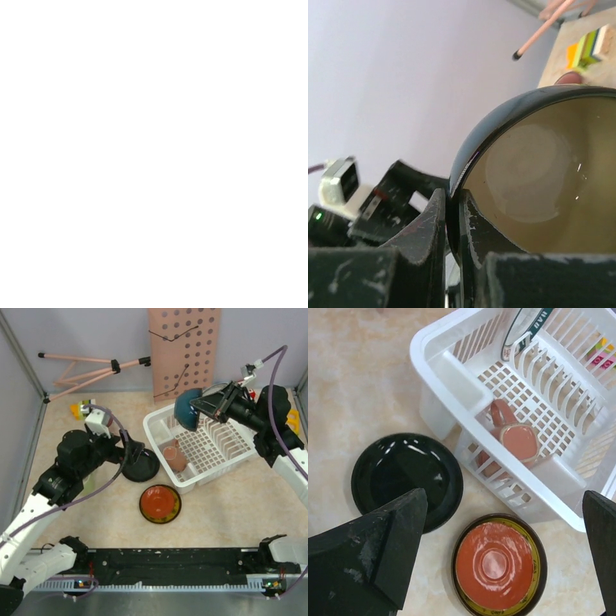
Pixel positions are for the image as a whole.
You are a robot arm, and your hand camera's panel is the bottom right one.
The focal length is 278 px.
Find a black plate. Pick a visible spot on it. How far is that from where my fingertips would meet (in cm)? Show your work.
Where the fingertips would meet: at (502, 498), depth ≈ 14.9 cm
Black plate: at (406, 477), depth ≈ 39.4 cm
Forward = object depth - fingertip depth = 39.4 - 14.9 = 24.5 cm
Right of the fingertips ≈ -13.8 cm
Down from the fingertips ≈ 0.3 cm
Total distance = √(forward² + right² + down²) = √(24.5² + (-13.8)² + 0.3²) = 28.1 cm
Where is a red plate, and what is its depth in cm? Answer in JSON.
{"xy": [498, 565], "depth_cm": 39.7}
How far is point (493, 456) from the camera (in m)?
0.310
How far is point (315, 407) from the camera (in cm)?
38.8
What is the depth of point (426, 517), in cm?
38.6
